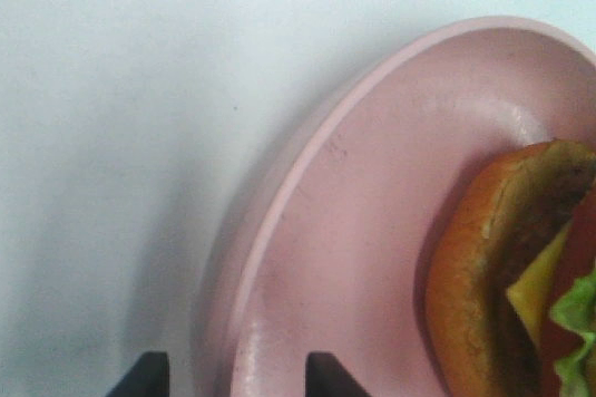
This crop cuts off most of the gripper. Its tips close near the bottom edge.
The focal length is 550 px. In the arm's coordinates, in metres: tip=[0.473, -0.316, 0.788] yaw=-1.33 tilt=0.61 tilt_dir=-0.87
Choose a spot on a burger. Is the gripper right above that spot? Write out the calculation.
Burger: at (510, 289)
Spot straight below the gripper: (177, 355)
Gap right in the image: about 0.076 m
Gap up in the image: about 0.017 m
Image right, in the arm's axes = (cos(yaw), sin(yaw)) = (cos(-1.33), sin(-1.33)) = (0.238, -0.971)
Image up, in the arm's axes = (-sin(yaw), cos(yaw)) = (0.971, 0.238)
Move = gap right * image right + gap up * image up = 0.076 * (0.238, -0.971) + 0.017 * (0.971, 0.238) = (0.035, -0.070) m
New position = tip + move = (0.473, -0.316) + (0.035, -0.070) = (0.508, -0.386) m
Distance to move = sqrt(0.035^2 + (-0.070)^2) = 0.078 m
Lined up (within 0.02 m)? 0.078 >= 0.02, so no
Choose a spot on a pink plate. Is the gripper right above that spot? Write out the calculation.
Pink plate: at (320, 270)
Spot straight below the gripper: (177, 355)
Gap right in the image: about 0.043 m
Gap up in the image: about 0.020 m
Image right, in the arm's axes = (cos(yaw), sin(yaw)) = (cos(-1.33), sin(-1.33)) = (0.238, -0.971)
Image up, in the arm's axes = (-sin(yaw), cos(yaw)) = (0.971, 0.238)
Move = gap right * image right + gap up * image up = 0.043 * (0.238, -0.971) + 0.020 * (0.971, 0.238) = (0.030, -0.037) m
New position = tip + move = (0.473, -0.316) + (0.030, -0.037) = (0.503, -0.353) m
Distance to move = sqrt(0.030^2 + (-0.037)^2) = 0.048 m
Lined up (within 0.02 m)? 0.048 >= 0.02, so no
